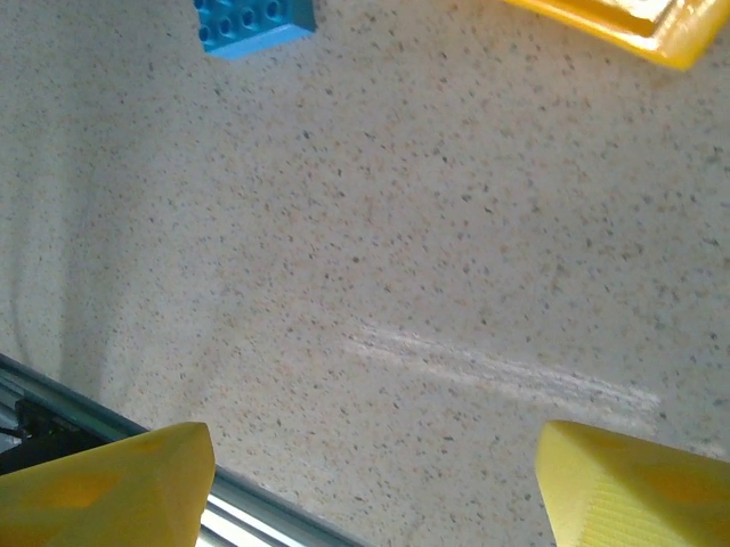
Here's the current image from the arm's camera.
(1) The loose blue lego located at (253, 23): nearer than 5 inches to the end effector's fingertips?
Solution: Nope.
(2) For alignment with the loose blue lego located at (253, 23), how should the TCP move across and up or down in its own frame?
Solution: Left 2.3 inches, up 3.5 inches.
